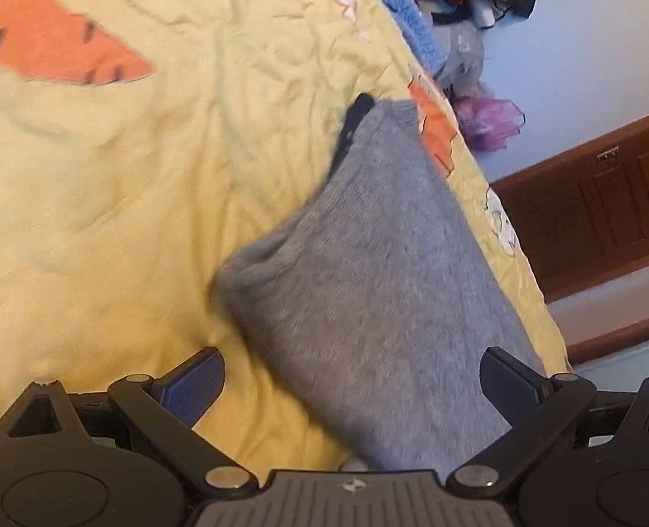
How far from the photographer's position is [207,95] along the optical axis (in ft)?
0.601

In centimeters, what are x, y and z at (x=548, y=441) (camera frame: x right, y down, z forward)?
(4.1, 3.4, 6.6)

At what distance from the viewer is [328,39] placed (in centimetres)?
29.4

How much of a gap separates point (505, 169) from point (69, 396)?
7.866 feet

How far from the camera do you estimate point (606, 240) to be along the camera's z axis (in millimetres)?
2116

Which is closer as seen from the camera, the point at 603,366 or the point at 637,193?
the point at 603,366

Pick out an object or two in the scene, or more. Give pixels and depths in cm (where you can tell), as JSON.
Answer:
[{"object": "grey knitted garment", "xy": [371, 282]}, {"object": "yellow bedspread", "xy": [104, 190], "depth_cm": 12.7}, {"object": "purple bag", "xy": [489, 119], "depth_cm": 175.2}]

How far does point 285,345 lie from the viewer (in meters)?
0.167

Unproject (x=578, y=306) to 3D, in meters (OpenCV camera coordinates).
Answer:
(1.604, 0.284, 2.335)

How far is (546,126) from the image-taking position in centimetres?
194.1

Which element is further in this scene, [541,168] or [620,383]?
[541,168]

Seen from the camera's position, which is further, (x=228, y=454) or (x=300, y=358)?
(x=300, y=358)

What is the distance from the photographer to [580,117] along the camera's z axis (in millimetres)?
1844

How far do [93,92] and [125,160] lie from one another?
3.1cm

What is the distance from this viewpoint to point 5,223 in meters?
0.097

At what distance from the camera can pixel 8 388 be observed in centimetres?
8.6

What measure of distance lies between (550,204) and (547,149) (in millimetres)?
321
